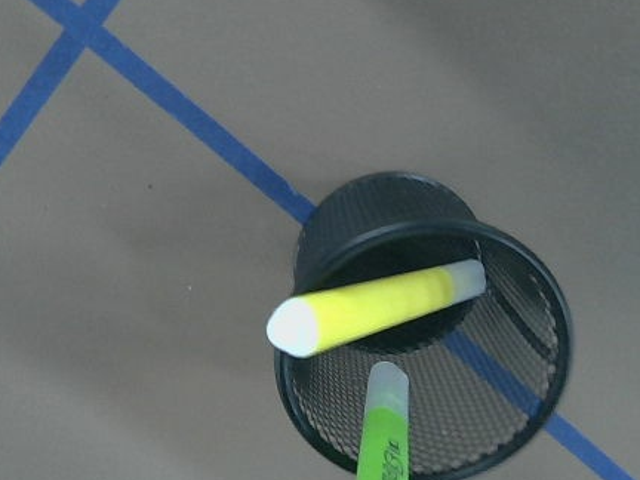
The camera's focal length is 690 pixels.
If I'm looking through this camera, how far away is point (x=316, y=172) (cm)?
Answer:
28.9
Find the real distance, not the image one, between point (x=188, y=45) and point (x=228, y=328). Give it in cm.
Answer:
12.0
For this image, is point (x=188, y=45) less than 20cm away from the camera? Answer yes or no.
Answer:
no
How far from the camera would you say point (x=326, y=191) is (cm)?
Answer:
29.1
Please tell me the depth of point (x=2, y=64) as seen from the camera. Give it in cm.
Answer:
27.5
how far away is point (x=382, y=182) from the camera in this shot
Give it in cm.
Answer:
27.6
